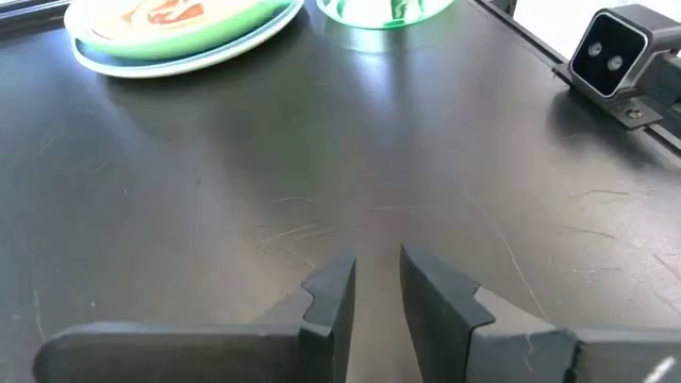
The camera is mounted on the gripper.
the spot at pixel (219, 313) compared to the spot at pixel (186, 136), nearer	the spot at pixel (219, 313)
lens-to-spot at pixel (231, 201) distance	9.2 inches
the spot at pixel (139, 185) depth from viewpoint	10.0 inches
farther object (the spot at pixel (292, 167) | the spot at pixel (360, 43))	the spot at pixel (360, 43)
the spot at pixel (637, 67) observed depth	8.2 inches
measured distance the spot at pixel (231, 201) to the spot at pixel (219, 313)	3.0 inches
